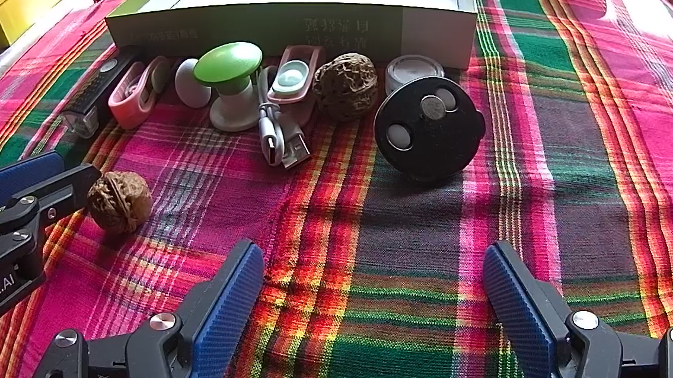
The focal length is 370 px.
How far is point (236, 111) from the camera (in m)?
0.166
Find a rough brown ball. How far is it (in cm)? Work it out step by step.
Position in the image: (346, 86)
Endpoints: (314, 96), (377, 78)
Apparent span = √((377 − 314)² + (96 − 78)²) = 66 px
Physical span ≈ 2.9 cm
Distance from the camera = focal length × physical span ÷ apparent span = 370 × 2.9 ÷ 66 = 16.3 cm
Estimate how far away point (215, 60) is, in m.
0.154
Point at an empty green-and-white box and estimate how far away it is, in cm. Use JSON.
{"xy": [289, 26], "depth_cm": 18.6}
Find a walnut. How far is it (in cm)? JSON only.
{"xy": [118, 200], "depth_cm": 11.4}
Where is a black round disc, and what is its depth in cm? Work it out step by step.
Position in the image: (427, 125)
Endpoints: (392, 93), (465, 166)
Apparent span = √((465 − 392)² + (166 − 93)²) = 103 px
Physical span ≈ 4.1 cm
Distance from the camera = focal length × physical span ÷ apparent span = 370 × 4.1 ÷ 103 = 14.7 cm
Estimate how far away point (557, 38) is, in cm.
21.7
